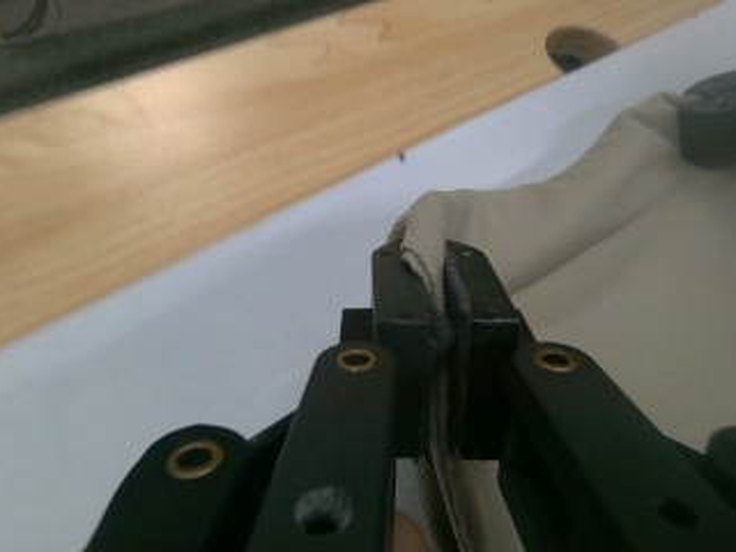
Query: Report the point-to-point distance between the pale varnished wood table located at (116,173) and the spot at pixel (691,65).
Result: 26.0 cm
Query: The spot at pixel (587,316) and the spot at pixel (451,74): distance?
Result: 14.5 cm
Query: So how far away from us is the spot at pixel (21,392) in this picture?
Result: 12.4 cm
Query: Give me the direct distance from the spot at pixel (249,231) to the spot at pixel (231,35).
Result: 130.2 cm
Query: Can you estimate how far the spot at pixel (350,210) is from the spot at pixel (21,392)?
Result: 10.3 cm
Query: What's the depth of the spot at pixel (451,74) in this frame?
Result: 23.9 cm
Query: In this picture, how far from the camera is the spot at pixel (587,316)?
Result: 14.7 cm
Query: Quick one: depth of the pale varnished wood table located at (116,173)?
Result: 18.5 cm
